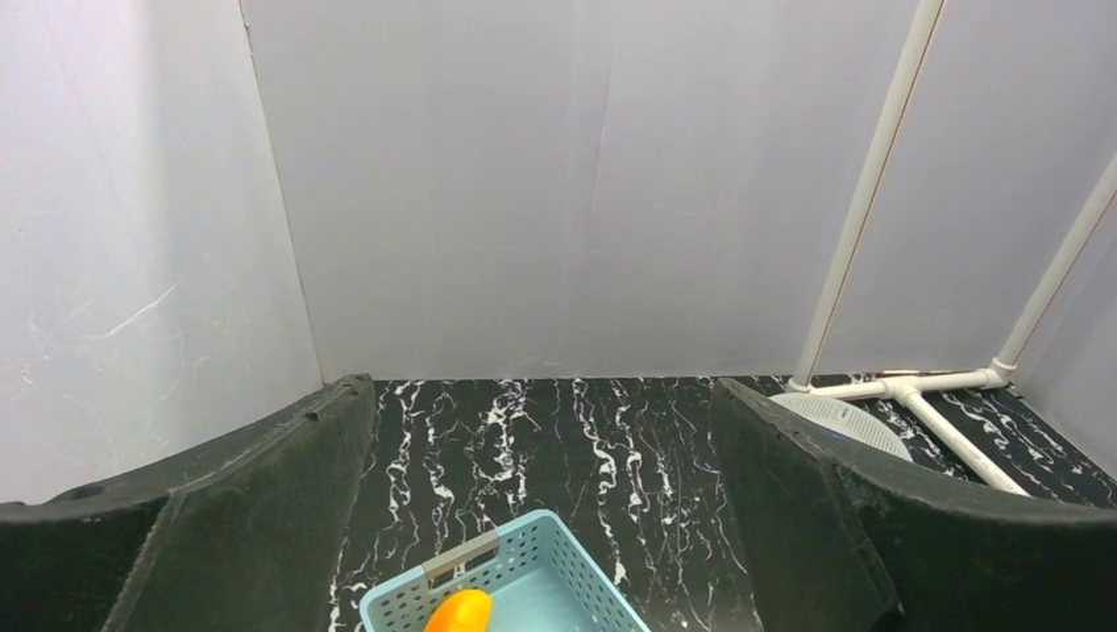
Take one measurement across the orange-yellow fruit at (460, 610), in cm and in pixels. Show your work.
Real size ≈ 5.2 cm
Edges: (436, 610), (490, 610)
Size in pixels = 490 − 436 = 54 px
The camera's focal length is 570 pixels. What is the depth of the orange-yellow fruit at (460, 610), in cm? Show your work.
Distance from the camera = focal length × real size ÷ size in pixels = 570 × 5.2 ÷ 54 = 54.9 cm
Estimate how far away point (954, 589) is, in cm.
6.1
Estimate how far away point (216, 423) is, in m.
0.582
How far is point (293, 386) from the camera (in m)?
0.790
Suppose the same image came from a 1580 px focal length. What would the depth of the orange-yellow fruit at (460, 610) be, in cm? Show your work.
Distance from the camera = focal length × real size ÷ size in pixels = 1580 × 5.2 ÷ 54 = 152.1 cm
